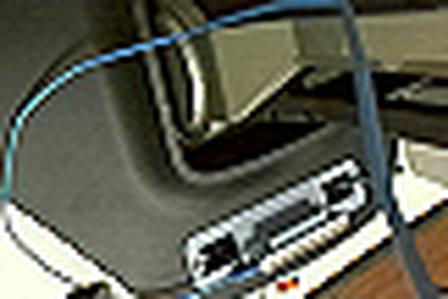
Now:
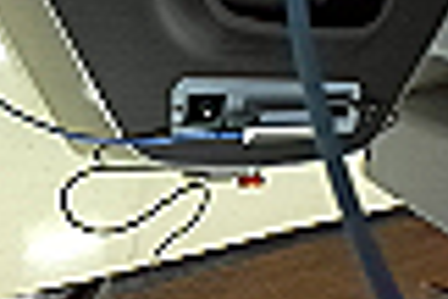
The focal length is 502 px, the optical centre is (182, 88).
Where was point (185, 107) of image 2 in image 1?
[201, 259]
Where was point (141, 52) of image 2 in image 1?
[145, 235]
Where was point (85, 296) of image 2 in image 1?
on the gripper
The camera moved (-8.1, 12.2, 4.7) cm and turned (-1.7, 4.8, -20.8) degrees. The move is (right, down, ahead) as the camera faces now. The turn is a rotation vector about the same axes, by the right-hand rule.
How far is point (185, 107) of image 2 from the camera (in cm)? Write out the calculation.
Same point in image 1: (201, 259)
Lens distortion: small
Corrected for the turn = (201, 259) rotated by (1.7, -4.8, 20.8) degrees = (101, 232)
Shift in y = 232 - 107 = 125 px
Pixels from centre = 232 - 88 = 144 px
Depth = (focal length × move down - pixels from centre × move ahead) / shift = (502 × 12.2 - 144 × 4.7) / 125 = (6124.4 - 676.8) / 125 = 5447.6 / 125 = 43.6 cm
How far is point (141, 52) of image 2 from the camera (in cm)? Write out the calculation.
Same point in image 1: (145, 235)
Lens distortion: small
Corrected for the turn = (145, 235) rotated by (1.7, -4.8, 20.8) degrees = (56, 191)
Shift in y = 191 - 52 = 139 px
Pixels from centre = 191 - 88 = 103 px
Depth = (focal length × move down - pixels from centre × move ahead) / shift = (502 × 12.2 - 103 × 4.7) / 139 = (6124.4 - 484.1) / 139 = 5640.3 / 139 = 40.6 cm
